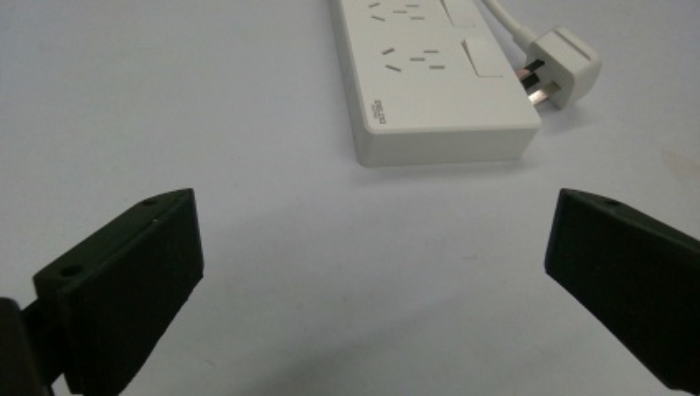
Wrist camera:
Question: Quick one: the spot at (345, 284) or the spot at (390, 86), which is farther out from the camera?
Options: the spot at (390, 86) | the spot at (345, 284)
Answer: the spot at (390, 86)

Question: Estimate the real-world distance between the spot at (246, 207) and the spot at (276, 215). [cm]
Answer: 1.4 cm

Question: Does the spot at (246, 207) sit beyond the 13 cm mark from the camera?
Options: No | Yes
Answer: Yes

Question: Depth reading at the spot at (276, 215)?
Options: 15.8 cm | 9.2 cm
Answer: 15.8 cm

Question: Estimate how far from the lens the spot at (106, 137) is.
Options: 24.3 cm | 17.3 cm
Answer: 17.3 cm

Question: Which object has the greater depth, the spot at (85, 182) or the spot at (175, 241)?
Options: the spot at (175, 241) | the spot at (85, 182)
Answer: the spot at (85, 182)

